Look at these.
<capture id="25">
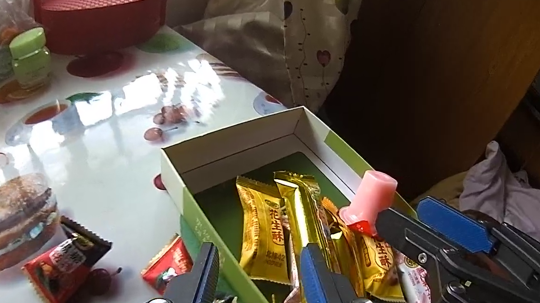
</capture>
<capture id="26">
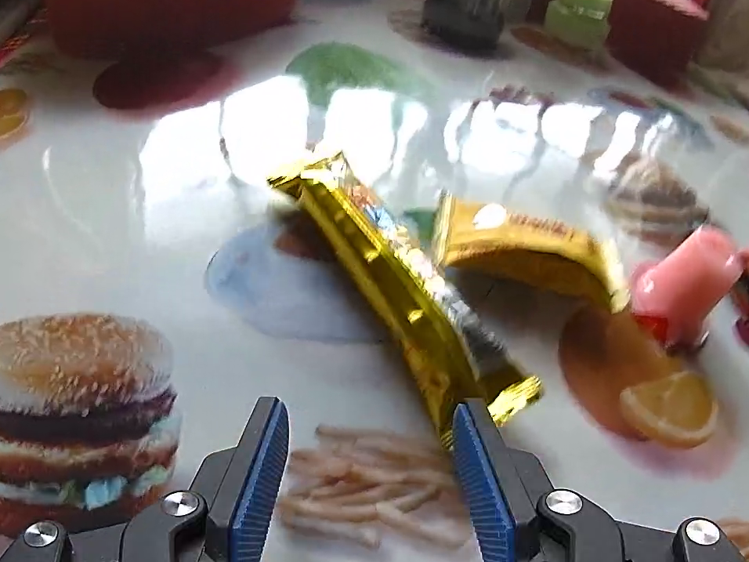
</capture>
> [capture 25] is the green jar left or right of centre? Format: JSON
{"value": "left"}
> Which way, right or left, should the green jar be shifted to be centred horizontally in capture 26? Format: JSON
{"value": "left"}
